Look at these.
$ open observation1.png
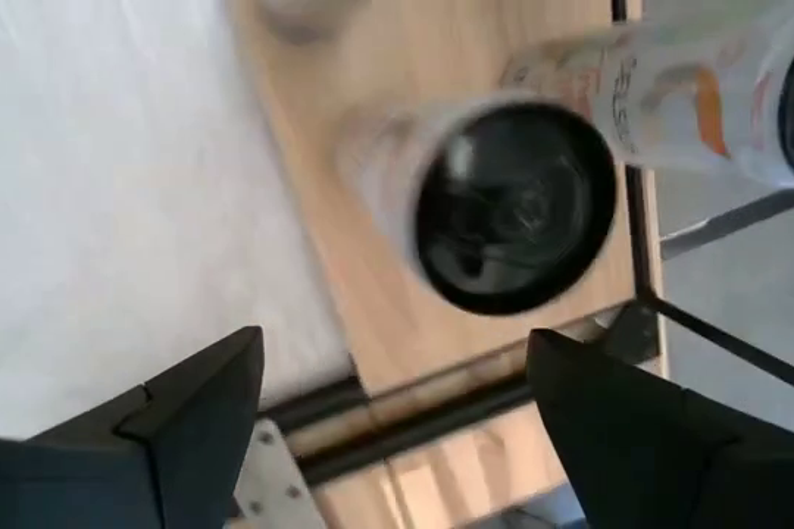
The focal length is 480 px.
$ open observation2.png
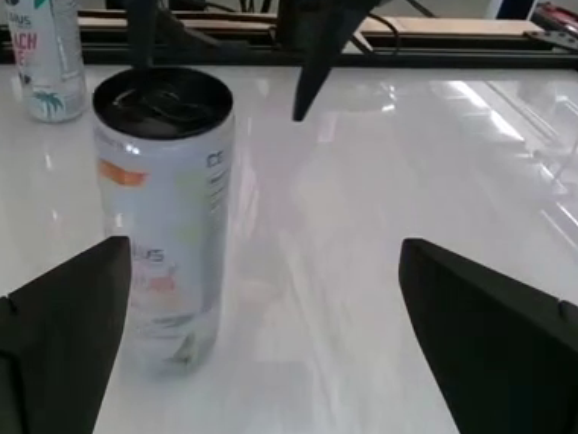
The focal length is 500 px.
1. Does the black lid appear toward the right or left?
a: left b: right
a
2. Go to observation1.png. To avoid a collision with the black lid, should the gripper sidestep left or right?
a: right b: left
b
